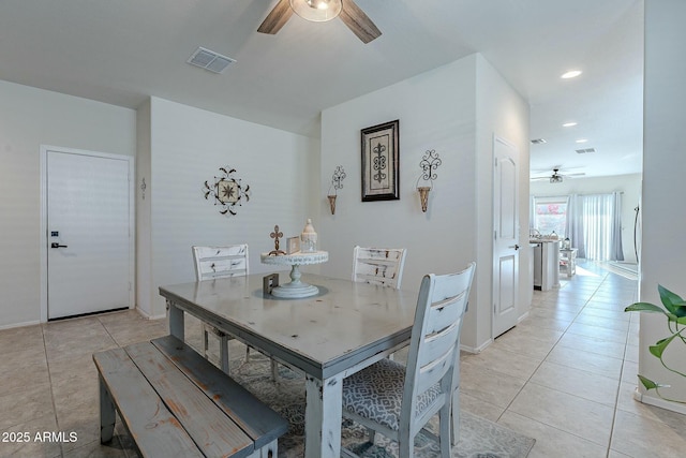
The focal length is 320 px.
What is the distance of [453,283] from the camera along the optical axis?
3.90 ft

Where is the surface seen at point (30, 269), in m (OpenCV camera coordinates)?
(-3.39, 0.44, 3.47)

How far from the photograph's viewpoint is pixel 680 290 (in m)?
1.85

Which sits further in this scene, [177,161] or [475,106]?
[177,161]

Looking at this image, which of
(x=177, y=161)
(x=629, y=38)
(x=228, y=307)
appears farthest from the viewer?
(x=177, y=161)

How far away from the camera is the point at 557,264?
5.84 meters

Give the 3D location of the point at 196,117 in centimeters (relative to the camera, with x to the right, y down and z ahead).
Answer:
(-184, -140, 403)

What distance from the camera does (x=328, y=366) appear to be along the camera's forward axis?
0.93 meters

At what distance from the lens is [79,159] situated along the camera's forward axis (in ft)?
12.3

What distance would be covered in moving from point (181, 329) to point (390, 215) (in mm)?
2177

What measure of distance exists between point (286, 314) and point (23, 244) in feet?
12.4

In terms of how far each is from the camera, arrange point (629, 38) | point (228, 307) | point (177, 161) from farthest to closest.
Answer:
point (177, 161)
point (629, 38)
point (228, 307)

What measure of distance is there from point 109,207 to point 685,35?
534cm

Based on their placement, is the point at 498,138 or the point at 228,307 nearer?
the point at 228,307

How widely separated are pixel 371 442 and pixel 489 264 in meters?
1.92

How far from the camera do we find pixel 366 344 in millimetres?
1052

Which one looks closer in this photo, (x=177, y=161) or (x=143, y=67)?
(x=143, y=67)

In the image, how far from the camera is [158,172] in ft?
12.1

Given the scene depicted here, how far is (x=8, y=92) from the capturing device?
333 cm

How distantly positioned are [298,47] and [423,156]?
1455 mm

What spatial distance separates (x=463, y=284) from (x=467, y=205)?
1660 millimetres

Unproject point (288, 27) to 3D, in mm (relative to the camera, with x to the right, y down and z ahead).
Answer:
(-404, -1505, 2393)

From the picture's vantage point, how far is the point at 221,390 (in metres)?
1.23
